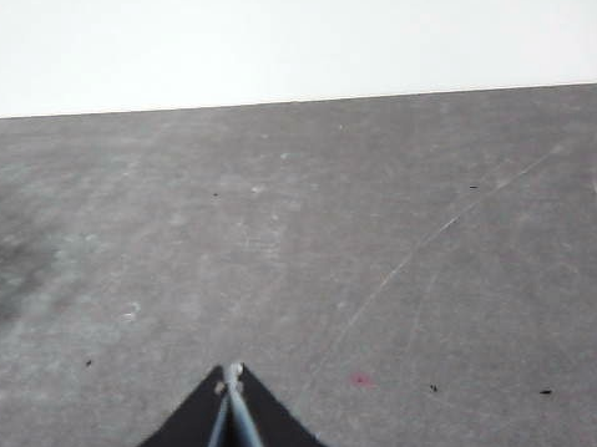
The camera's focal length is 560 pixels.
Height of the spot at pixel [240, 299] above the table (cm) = 0.0
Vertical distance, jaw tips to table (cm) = 12.4
